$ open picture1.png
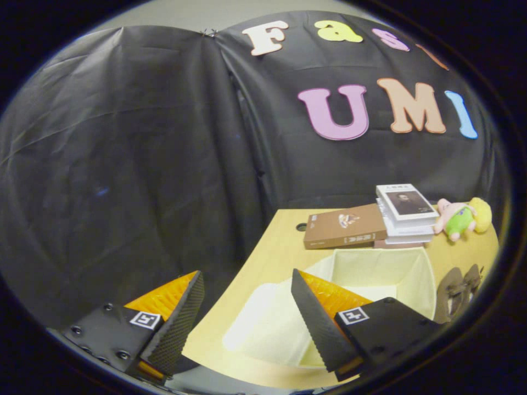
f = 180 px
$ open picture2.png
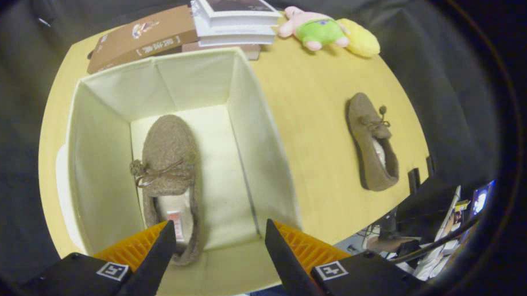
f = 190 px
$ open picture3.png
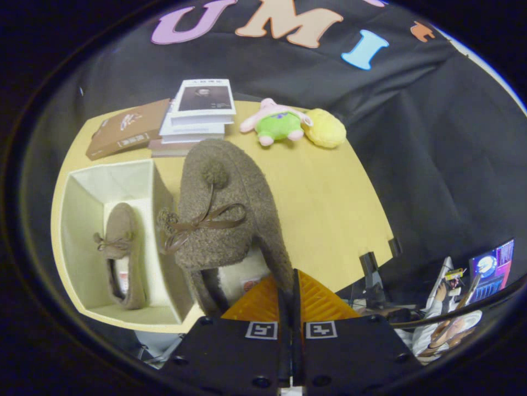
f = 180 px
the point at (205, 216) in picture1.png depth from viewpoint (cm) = 63.9
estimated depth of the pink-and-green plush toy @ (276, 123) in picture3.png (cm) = 47.9
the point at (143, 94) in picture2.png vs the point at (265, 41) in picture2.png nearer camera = point at (143, 94) in picture2.png
